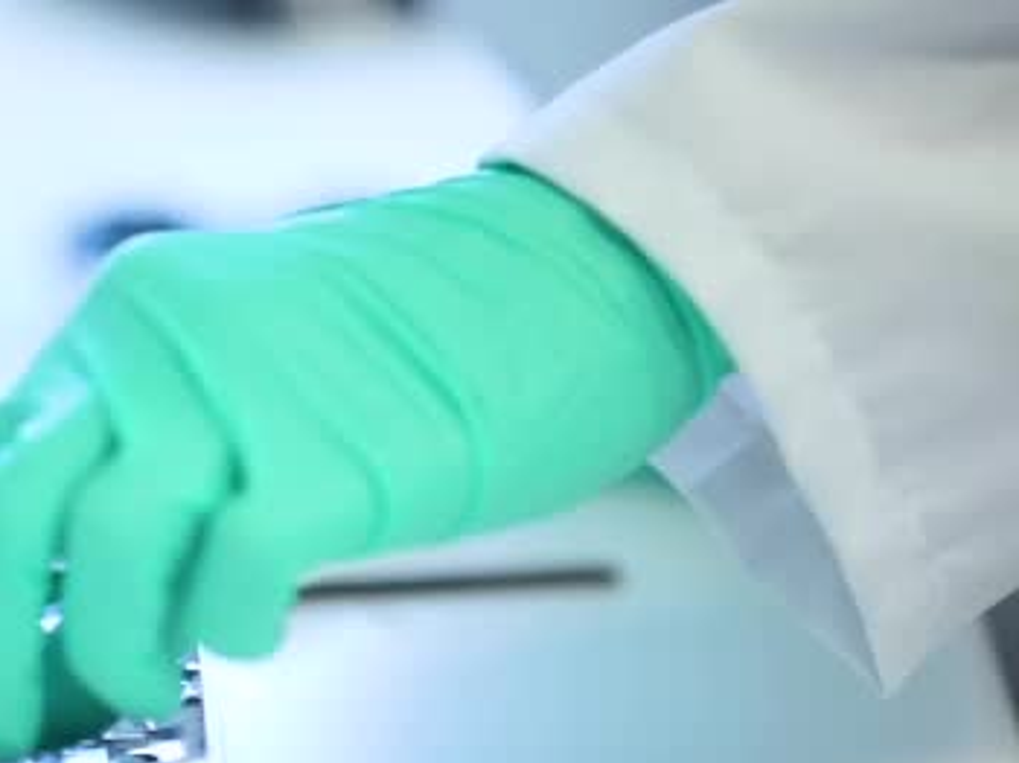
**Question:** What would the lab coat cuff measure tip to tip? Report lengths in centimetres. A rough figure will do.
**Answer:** 13 cm

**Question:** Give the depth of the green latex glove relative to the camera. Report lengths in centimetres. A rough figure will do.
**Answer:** 93 cm

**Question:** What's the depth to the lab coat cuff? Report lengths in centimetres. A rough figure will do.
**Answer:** 98 cm

